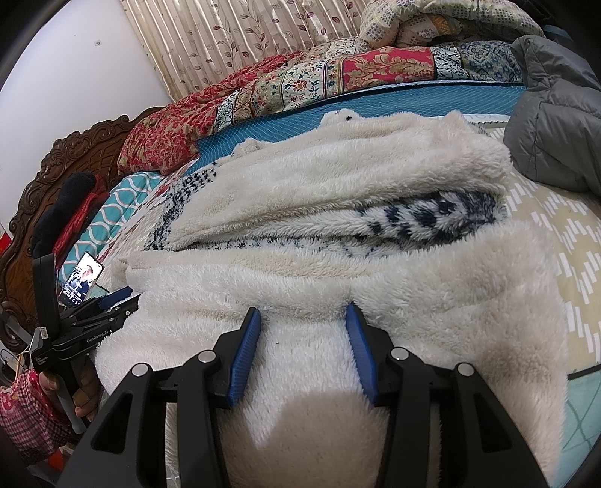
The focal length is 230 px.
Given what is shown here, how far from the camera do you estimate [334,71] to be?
0.424 metres

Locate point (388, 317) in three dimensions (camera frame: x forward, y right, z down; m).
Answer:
(0.096, 0.038, 0.027)

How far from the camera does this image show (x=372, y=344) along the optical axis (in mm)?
81

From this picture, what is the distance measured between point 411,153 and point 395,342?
0.106 meters

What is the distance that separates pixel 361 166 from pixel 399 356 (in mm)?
111

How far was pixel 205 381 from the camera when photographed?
0.064 meters

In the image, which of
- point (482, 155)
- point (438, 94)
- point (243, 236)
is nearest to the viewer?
point (482, 155)

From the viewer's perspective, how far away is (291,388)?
0.286 ft

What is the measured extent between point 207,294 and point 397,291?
10.9 centimetres

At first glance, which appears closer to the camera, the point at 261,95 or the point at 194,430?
the point at 194,430

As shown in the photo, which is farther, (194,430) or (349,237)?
(349,237)

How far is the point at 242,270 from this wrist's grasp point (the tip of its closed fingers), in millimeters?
48

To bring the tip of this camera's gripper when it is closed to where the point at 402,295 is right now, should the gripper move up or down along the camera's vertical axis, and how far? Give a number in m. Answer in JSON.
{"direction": "up", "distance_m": 0.020}

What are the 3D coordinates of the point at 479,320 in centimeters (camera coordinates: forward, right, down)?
(7.0, 6.9, 2.5)

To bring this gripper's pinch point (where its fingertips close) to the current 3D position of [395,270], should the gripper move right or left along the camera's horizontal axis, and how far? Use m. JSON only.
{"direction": "right", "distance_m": 0.041}

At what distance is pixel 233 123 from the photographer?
2.008 ft

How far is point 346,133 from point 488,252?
0.151 meters

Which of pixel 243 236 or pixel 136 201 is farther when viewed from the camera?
pixel 136 201

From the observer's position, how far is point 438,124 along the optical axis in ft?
0.402

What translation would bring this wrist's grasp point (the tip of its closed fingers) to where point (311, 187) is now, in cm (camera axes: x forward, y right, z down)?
(0.9, 0.4, -8.0)

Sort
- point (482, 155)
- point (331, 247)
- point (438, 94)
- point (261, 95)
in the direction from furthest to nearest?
point (261, 95), point (438, 94), point (331, 247), point (482, 155)

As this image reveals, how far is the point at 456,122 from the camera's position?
12.7cm

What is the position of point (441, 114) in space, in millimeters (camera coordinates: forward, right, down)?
(226, 186, -193)

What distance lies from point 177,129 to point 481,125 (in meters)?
0.957

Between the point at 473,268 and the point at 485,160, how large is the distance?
5.8 cm

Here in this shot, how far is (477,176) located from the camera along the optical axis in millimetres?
86

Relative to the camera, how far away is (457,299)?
0.079 meters
